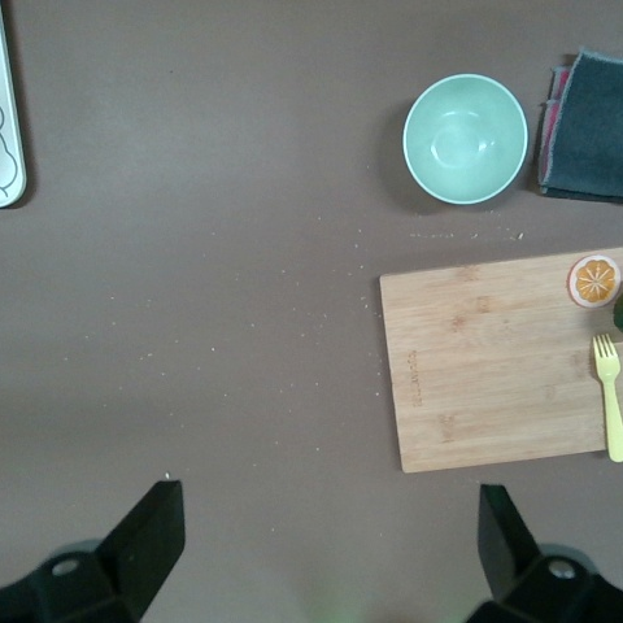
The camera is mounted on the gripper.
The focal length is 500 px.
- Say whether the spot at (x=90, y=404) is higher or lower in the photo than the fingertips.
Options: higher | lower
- higher
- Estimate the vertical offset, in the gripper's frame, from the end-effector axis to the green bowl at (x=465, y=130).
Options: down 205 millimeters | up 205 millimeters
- up 205 millimeters
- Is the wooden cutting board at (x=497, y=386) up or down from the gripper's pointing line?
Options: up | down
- down
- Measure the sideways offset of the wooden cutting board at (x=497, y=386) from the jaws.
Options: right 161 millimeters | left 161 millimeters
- right 161 millimeters
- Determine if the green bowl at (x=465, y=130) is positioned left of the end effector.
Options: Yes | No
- No
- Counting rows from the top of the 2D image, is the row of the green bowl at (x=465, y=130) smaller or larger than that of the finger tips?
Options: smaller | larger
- smaller
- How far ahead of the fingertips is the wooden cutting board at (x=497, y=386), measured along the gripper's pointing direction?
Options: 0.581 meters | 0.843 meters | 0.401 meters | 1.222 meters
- 0.401 meters
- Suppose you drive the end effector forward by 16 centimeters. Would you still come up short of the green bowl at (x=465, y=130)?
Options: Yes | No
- Yes
